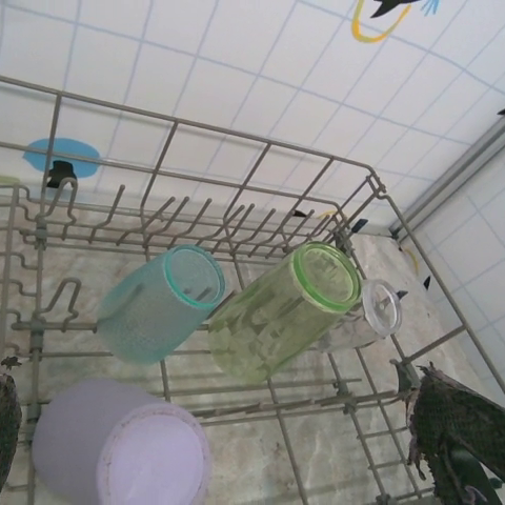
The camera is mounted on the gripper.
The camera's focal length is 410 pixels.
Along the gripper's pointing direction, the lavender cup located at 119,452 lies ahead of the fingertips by 6.0 cm.
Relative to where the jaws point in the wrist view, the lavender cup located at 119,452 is 10.0 cm down.
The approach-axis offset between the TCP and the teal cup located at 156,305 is 18.3 cm.
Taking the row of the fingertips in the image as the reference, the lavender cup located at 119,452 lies below it.
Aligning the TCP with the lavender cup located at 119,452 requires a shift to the left.
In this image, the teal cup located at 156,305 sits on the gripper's left.
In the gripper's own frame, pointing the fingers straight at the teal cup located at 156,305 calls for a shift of 4.3 cm left and 10.0 cm down.
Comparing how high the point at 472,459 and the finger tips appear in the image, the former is lower.
